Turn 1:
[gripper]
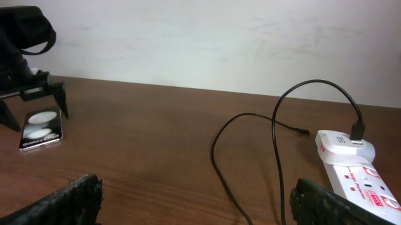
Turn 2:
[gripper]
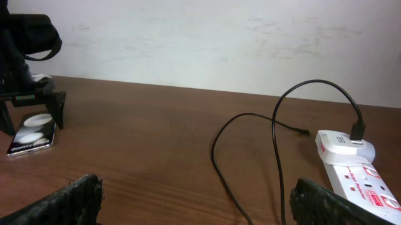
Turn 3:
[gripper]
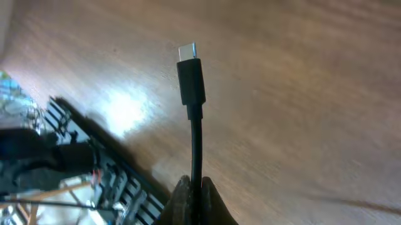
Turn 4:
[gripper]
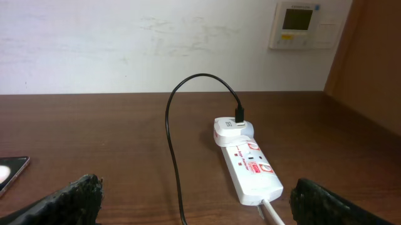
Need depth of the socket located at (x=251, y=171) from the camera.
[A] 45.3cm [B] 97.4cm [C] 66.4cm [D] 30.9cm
D
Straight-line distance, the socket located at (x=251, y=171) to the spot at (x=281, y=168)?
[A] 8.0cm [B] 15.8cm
A
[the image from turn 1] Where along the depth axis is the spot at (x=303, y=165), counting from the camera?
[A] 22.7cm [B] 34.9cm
B
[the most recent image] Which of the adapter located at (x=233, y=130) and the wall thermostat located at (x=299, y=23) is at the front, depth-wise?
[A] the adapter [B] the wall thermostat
A
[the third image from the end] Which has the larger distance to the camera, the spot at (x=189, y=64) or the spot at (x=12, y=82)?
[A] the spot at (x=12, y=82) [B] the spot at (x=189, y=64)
B
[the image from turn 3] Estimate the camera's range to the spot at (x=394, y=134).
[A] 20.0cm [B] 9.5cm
A
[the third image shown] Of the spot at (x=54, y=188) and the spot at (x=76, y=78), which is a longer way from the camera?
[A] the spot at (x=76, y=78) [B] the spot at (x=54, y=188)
A
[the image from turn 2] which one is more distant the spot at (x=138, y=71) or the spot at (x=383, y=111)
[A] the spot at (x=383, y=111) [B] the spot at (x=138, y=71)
B
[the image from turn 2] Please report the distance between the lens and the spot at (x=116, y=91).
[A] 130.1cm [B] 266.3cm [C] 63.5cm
C
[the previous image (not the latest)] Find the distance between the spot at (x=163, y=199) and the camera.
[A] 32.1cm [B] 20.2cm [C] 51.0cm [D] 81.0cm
A
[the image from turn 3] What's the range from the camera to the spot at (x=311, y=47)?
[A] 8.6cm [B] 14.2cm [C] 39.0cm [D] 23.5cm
D
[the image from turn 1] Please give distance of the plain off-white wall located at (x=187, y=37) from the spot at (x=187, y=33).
1.0cm
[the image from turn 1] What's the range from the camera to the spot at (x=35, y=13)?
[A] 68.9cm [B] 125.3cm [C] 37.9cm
C
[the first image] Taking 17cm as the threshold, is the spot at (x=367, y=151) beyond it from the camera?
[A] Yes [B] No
A
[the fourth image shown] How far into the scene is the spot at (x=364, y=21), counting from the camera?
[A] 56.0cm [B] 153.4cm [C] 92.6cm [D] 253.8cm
A
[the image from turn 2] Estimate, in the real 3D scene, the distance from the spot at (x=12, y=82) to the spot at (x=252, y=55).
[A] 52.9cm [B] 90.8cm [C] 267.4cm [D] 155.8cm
A
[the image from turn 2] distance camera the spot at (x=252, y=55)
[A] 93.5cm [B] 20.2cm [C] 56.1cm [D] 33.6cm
C
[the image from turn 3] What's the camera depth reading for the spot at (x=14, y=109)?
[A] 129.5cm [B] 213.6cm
B
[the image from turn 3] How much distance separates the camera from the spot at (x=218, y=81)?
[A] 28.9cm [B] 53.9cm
A
